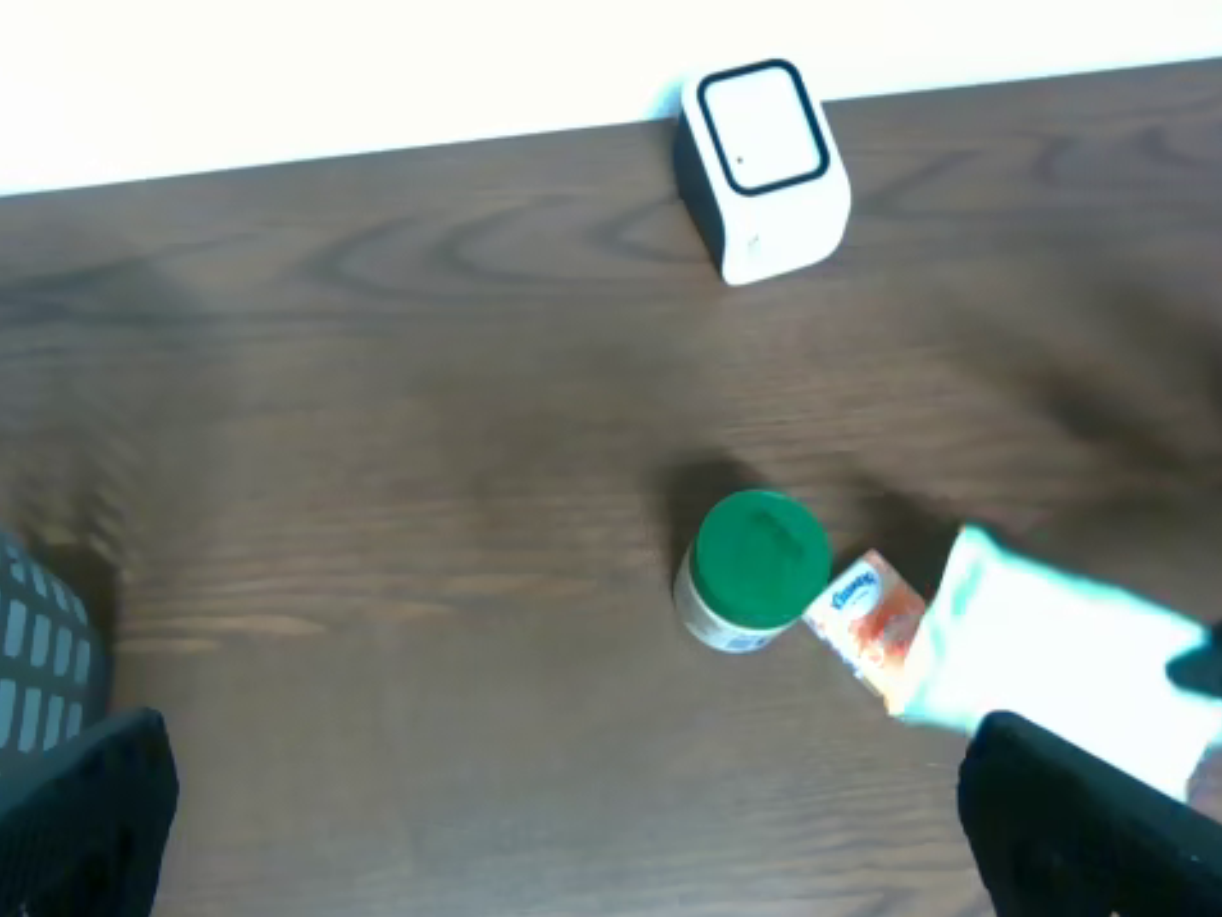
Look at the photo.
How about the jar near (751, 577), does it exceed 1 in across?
yes
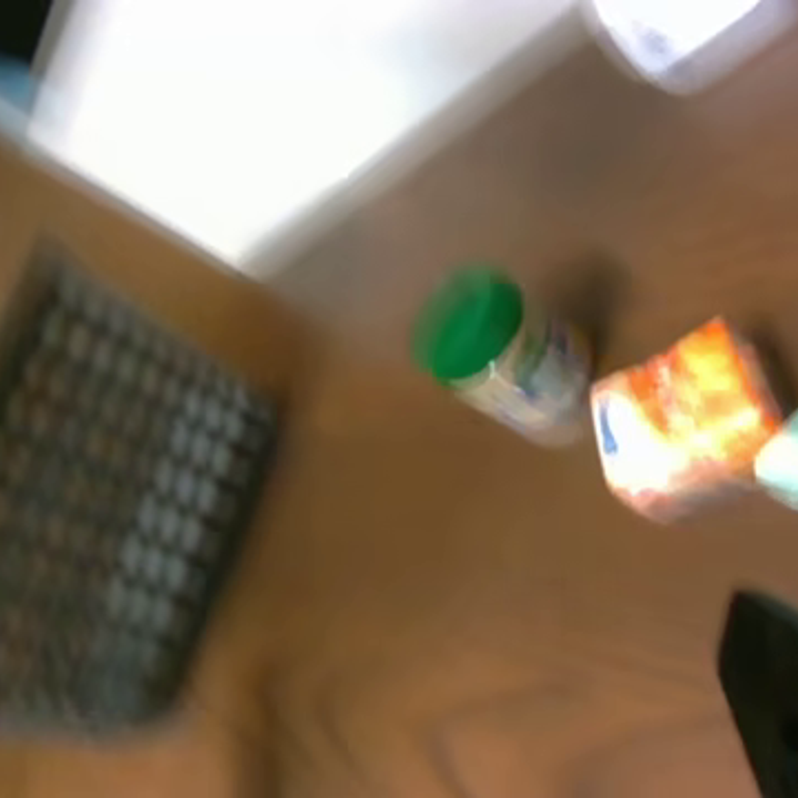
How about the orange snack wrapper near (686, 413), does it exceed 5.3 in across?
no
